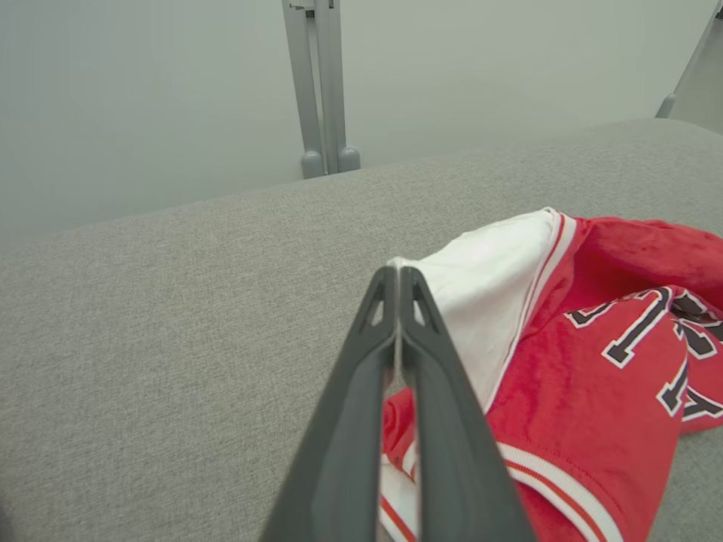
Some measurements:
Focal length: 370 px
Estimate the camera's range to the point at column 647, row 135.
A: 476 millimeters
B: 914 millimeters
A

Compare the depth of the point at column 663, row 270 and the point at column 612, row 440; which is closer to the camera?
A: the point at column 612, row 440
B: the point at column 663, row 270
A

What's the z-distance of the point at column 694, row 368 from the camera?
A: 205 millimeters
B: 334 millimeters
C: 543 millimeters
A

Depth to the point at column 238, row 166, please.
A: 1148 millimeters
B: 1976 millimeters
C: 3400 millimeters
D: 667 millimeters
D

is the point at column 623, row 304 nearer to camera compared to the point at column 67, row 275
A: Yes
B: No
A

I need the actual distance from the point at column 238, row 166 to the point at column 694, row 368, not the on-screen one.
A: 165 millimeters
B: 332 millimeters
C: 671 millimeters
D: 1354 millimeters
C

